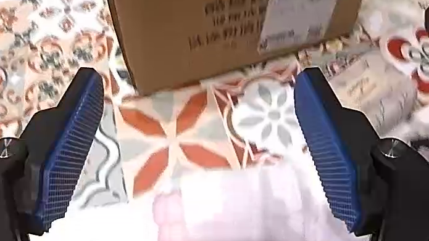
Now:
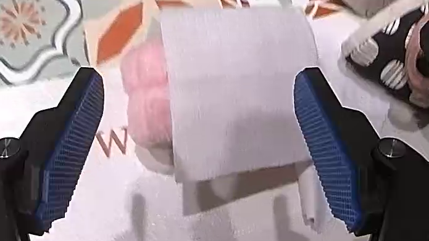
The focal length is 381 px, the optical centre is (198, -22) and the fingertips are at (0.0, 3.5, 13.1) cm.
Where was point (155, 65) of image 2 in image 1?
[178, 210]
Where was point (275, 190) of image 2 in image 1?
out of view
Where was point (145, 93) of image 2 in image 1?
[171, 228]
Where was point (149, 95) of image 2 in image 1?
[173, 229]
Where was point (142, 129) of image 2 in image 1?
out of view
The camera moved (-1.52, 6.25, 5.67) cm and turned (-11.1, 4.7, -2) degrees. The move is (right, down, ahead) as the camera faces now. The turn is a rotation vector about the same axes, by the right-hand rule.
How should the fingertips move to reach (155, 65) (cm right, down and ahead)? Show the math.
In image 1: (178, 210)
Lens distortion: too large to triangulate
Depth by eye ~ 17.0 cm
Right of the camera = (x - centre x) * depth / focal length = (155 - 198) * 17.0 / 381 = -1.9 cm
Down from the camera = (y - centre y) * depth / focal length = (65 - (-22)) * 17.0 / 381 = 3.9 cm
Offset = (right, down, depth) - fingertips = (-1.9, 3.9, 17.0) - (0.0, 3.5, 13.1) = (-1.9, 0.4, 3.9) cm
If I closed now, would that point be between the fingertips? no
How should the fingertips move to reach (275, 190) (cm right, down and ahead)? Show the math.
In image 1: out of view, so can't triangulate
Depth by eye ~ 17.2 cm
Right of the camera ~ 4.0 cm
Down from the camera ~ 11.0 cm
Offset = (right, down, depth) - fingertips = (4.0, 11.0, 17.2) - (0.0, 3.5, 13.1) = (4.0, 7.5, 4.1) cm
If I closed now, would that point be between the fingertips? no
